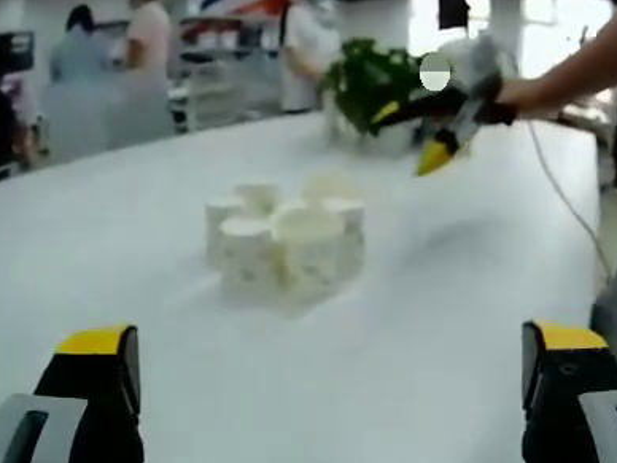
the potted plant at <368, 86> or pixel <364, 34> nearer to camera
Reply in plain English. Depth-wise, of the potted plant at <368, 86> and pixel <364, 34>, the nearer is the potted plant at <368, 86>.
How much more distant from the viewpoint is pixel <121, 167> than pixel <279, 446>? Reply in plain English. From the camera, pixel <121, 167> is more distant than pixel <279, 446> by 60.3 centimetres.
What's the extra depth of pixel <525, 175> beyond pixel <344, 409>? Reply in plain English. The range offset of pixel <525, 175> beyond pixel <344, 409> is 48.6 centimetres.
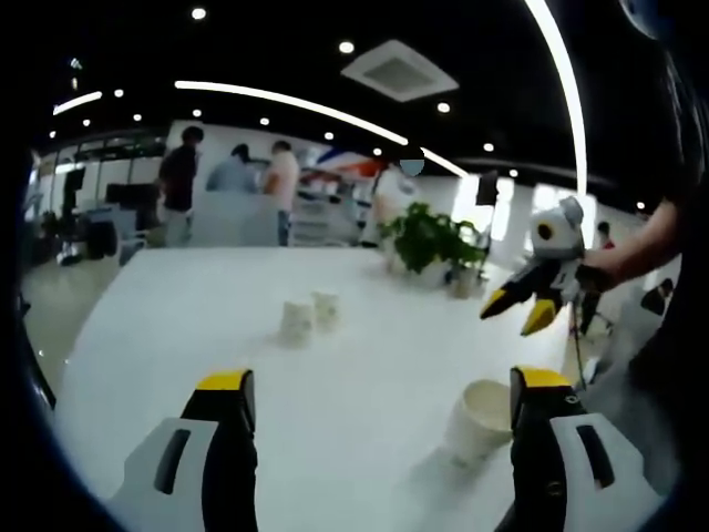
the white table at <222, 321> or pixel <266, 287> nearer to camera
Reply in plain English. Depth-wise, of the white table at <222, 321> and pixel <266, 287>, the nearer is the white table at <222, 321>.
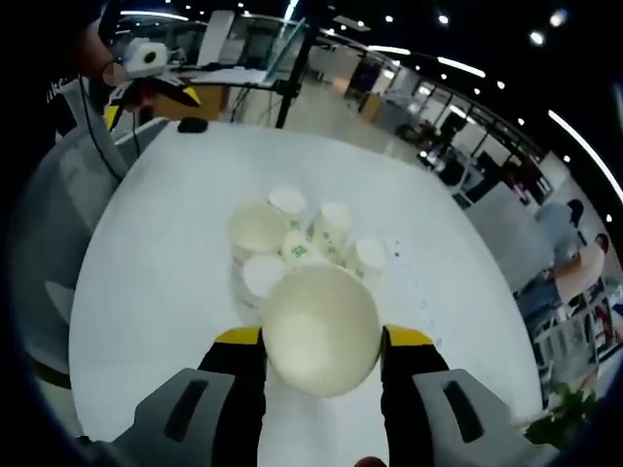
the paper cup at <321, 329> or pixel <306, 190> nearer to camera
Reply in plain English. Depth-wise, of the paper cup at <321, 329> and pixel <306, 190>, the nearer is the paper cup at <321, 329>.
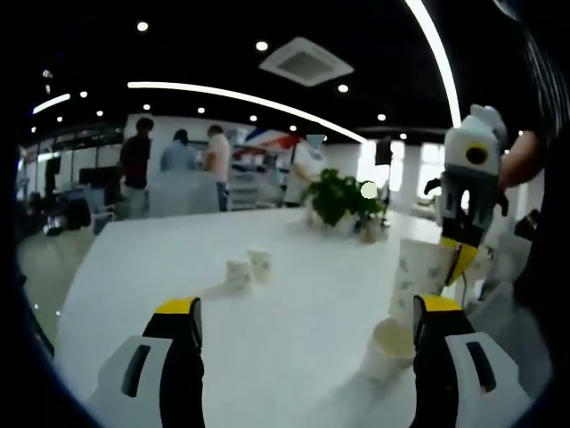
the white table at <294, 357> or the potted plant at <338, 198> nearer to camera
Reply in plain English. Depth-wise, of the white table at <294, 357> and the potted plant at <338, 198>, the nearer is the white table.
